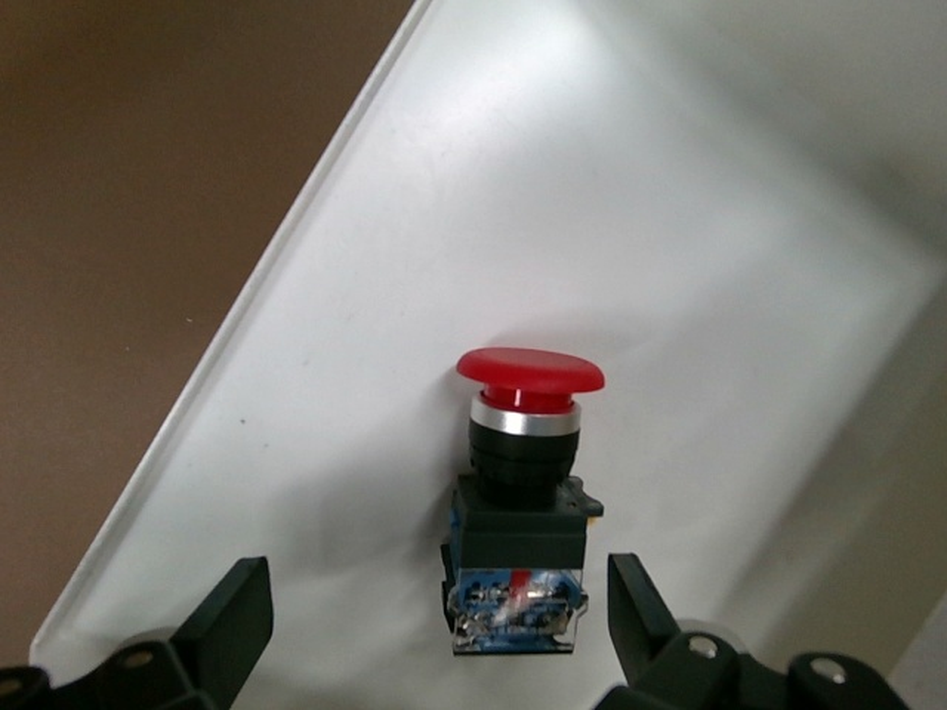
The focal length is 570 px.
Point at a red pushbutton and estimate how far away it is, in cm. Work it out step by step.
Pixel: (524, 380)
Opposite edges: (477, 380), (604, 380)
Apparent size = 604 - 477 = 127 px
Real size: about 3.4 cm
Distance = focal length * real size / apparent size = 570 * 3.4 / 127 = 15.3 cm
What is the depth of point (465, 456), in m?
0.174
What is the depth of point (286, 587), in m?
0.174
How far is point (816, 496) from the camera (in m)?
0.188
